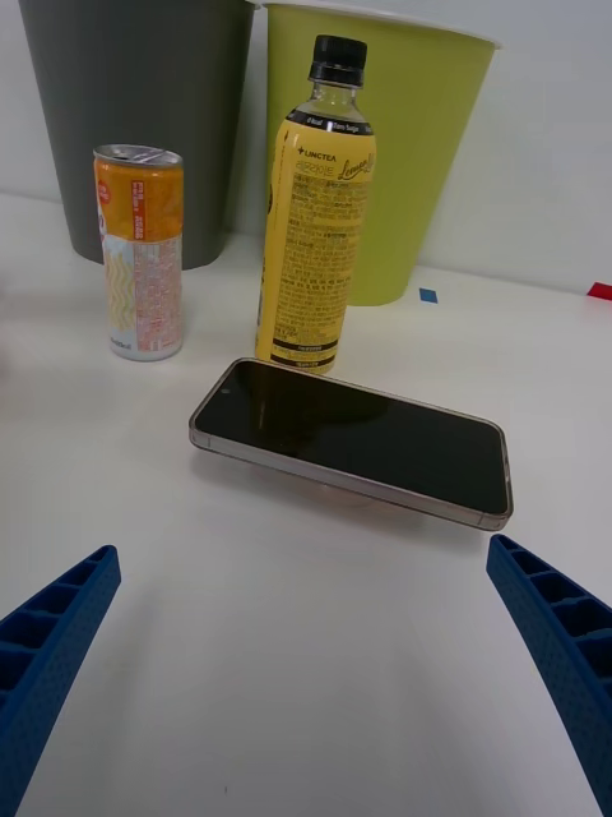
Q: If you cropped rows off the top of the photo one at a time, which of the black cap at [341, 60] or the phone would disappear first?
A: the black cap
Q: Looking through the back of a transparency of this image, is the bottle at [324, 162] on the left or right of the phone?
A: right
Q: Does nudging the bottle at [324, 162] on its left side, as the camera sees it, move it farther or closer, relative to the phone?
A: closer
